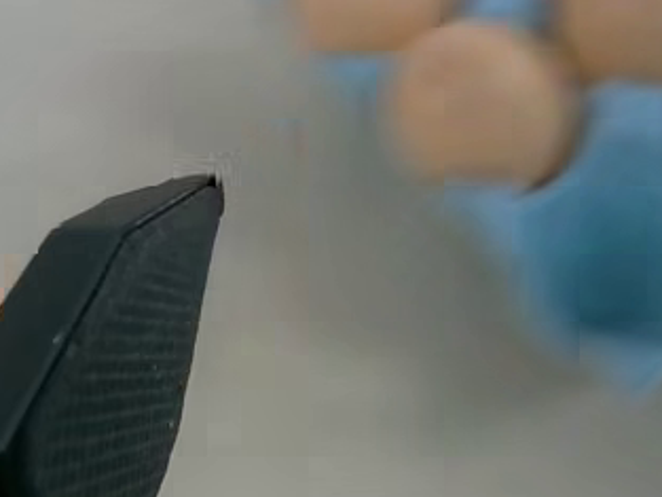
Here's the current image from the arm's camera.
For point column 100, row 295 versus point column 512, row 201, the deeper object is point column 512, row 201.
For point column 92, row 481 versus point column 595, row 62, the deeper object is point column 595, row 62.
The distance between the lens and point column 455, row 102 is 17 centimetres.
